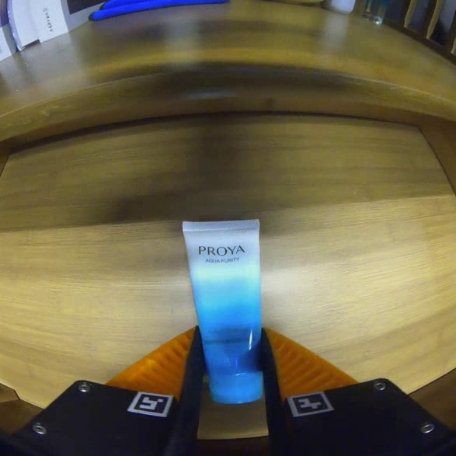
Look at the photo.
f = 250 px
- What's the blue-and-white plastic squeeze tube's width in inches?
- I'd put it at 1.3 inches.
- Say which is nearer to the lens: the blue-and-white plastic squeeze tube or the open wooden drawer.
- The blue-and-white plastic squeeze tube sits closer.
